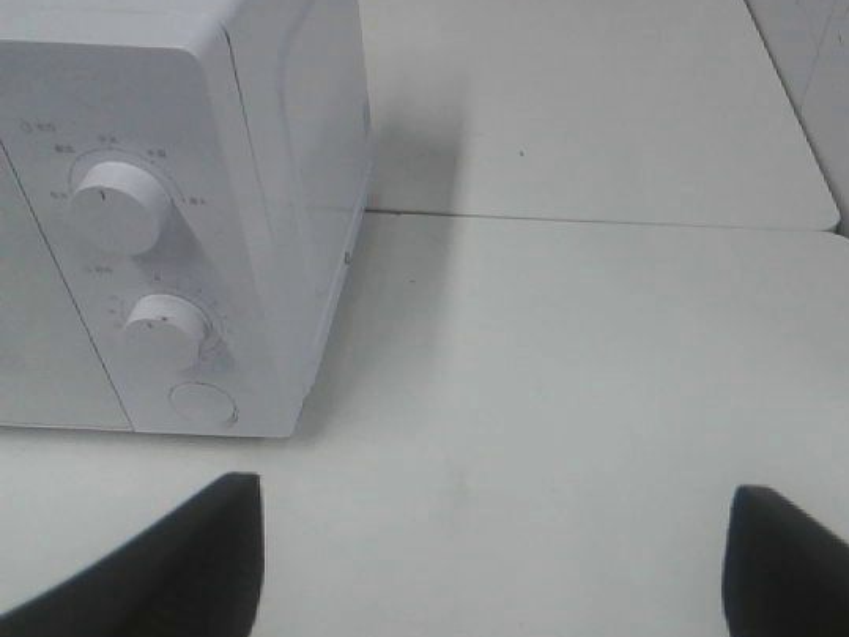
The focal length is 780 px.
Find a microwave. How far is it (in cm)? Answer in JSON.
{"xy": [186, 120], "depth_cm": 31.8}
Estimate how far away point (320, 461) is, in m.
0.466
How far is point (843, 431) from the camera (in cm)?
49.4
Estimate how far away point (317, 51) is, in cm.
46.7
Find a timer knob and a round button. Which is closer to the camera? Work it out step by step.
Timer knob: pixel (166, 330), depth ≈ 37.6 cm
Round button: pixel (120, 207), depth ≈ 32.7 cm
Depths: 32.7 < 37.6
Answer: round button
